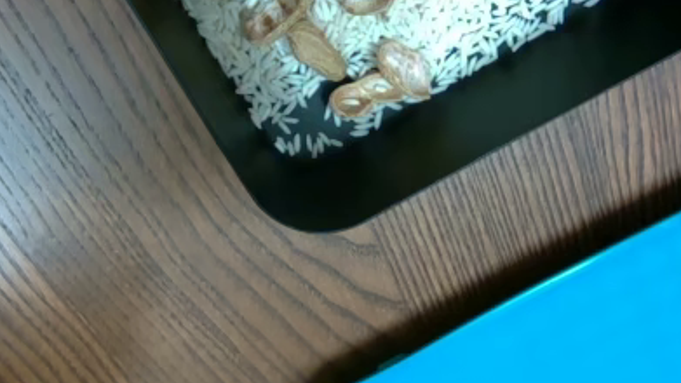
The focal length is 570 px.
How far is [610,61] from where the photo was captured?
0.180 meters

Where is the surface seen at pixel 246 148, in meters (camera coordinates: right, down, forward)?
(-0.032, -0.014, 0.188)

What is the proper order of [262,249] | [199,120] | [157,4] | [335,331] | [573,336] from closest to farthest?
[157,4], [199,120], [262,249], [335,331], [573,336]

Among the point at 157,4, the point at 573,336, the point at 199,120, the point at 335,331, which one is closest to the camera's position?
the point at 157,4

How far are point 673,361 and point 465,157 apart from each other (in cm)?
17.8

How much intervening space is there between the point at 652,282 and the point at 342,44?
0.172m

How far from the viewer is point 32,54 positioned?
0.569 ft

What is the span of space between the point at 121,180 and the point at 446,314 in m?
0.143

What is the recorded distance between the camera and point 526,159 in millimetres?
221

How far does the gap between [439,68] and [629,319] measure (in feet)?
0.492

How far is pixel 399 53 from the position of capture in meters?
0.190

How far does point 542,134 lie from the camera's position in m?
0.218

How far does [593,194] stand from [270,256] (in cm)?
12.7

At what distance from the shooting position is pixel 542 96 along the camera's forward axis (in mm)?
181

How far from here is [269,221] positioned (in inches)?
8.29

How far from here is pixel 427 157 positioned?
0.183 metres

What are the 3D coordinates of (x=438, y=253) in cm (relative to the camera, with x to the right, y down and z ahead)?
(3.8, 2.5, 23.0)

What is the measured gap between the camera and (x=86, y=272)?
205 millimetres

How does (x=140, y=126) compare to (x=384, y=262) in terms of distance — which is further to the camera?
(x=384, y=262)

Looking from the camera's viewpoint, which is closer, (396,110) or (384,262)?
(396,110)

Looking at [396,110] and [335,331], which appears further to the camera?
[335,331]

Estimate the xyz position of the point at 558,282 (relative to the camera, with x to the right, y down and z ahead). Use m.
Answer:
(0.085, 0.037, 0.232)

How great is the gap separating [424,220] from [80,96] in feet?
0.431
